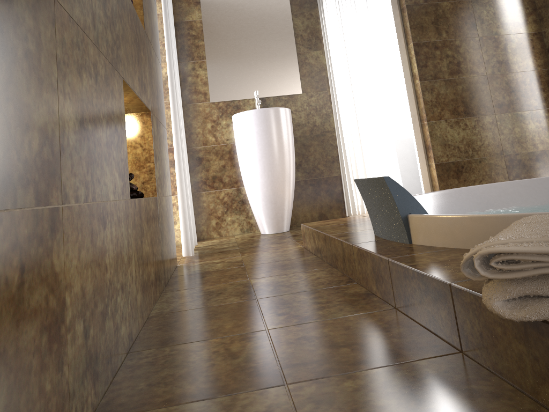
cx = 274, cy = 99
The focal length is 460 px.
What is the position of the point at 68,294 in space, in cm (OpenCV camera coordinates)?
(-33, 31, 73)

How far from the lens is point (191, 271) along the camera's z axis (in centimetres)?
216

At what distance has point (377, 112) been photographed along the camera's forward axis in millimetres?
3908

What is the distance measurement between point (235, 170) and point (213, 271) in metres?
1.64

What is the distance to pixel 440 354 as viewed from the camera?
2.84 ft

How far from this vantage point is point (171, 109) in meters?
2.69

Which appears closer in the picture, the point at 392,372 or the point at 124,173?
the point at 392,372

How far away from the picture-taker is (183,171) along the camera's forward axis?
2631 mm

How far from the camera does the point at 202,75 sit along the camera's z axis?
3830 millimetres

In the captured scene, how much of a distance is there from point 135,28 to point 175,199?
6.43ft

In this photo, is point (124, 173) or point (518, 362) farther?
point (124, 173)

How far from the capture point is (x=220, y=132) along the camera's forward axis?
148 inches

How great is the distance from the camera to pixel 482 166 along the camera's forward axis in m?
3.96

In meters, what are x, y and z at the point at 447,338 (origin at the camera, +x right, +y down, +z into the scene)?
(0.34, 0.47, 0.92)

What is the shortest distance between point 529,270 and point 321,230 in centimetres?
147

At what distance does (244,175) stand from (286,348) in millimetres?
2436

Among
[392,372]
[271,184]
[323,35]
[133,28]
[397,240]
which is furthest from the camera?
[323,35]

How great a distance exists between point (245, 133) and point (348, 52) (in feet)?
4.01

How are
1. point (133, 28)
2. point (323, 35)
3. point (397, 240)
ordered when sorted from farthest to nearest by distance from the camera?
point (323, 35), point (133, 28), point (397, 240)

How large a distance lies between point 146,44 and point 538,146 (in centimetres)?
358

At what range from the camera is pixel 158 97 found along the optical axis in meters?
2.29

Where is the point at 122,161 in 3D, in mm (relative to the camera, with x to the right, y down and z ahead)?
(-412, 168, 1257)

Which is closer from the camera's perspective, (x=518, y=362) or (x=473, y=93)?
(x=518, y=362)
